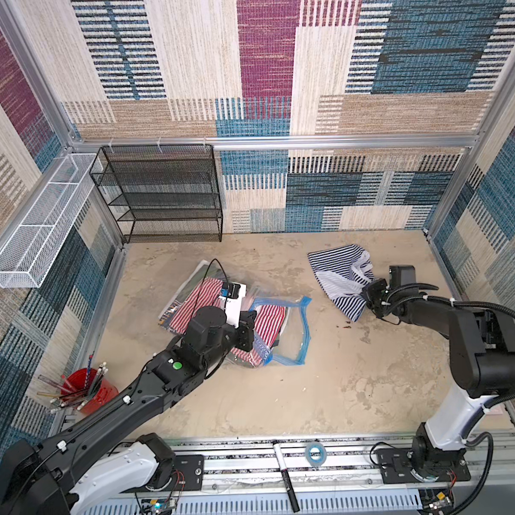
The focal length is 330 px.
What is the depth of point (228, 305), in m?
0.66
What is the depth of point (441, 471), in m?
0.69
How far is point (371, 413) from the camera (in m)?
0.83
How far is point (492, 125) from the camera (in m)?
0.91
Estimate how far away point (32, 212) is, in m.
0.75
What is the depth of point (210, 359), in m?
0.61
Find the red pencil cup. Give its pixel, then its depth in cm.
(86, 390), 80.1 cm
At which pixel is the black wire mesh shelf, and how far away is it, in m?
(149, 189), 1.102 m
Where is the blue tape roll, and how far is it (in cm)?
(316, 453), 78.4 cm
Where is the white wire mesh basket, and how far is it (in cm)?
(26, 259), 71.7 cm
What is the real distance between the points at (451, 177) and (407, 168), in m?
0.16
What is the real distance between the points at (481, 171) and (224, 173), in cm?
79.1
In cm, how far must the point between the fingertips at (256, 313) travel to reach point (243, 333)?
10.5
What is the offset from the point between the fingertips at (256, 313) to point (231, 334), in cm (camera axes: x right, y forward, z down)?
-4.9, -11.1, 2.5
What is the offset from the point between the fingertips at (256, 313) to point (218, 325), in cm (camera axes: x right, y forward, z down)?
-6.2, -20.1, -0.9
